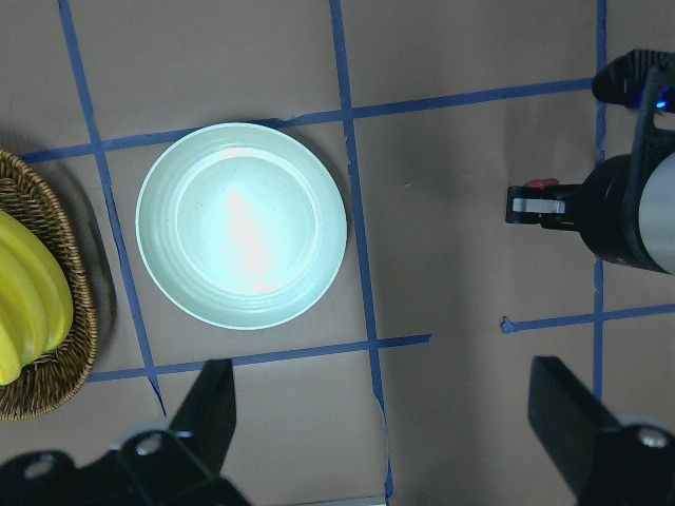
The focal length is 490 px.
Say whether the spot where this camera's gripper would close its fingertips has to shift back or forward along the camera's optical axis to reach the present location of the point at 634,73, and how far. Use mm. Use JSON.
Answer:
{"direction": "forward", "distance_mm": 125}

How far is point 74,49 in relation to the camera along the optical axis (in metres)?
0.443

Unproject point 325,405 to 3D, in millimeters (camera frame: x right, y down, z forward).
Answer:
(-22, 169, 541)

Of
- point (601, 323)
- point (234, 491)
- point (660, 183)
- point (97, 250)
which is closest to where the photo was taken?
point (234, 491)

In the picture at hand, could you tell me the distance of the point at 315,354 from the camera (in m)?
0.525

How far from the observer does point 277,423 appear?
1.790 ft

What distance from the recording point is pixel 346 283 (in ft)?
1.654

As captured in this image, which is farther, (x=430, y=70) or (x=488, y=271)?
(x=488, y=271)

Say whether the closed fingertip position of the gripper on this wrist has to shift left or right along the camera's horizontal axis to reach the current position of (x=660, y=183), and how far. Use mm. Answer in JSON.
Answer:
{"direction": "right", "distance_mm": 152}

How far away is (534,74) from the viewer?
1.495 ft

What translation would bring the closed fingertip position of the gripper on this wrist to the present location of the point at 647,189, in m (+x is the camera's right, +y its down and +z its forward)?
(0.150, -0.072, 0.105)

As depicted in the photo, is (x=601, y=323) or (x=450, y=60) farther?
(x=601, y=323)

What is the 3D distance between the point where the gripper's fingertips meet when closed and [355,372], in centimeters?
38.3

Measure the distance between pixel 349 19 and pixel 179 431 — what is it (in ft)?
1.362

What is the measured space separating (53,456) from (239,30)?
0.420 meters

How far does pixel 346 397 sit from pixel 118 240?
28.7cm

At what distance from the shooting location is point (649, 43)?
0.451 m

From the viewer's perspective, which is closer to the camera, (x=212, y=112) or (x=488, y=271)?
(x=212, y=112)

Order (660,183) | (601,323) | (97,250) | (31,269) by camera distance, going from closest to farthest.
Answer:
(660,183) < (31,269) < (97,250) < (601,323)

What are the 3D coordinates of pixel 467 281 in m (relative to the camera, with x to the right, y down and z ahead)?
(0.125, 0.032, 0.507)

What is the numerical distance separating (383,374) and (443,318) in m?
0.089

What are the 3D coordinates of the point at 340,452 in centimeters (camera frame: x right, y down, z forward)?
(-0.6, 22.8, 55.7)

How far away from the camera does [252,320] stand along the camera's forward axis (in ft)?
1.616

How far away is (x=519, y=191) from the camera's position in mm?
355

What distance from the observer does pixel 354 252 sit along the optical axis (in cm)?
49.6

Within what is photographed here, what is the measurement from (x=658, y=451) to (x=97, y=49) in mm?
501

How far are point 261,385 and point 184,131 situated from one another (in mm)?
274
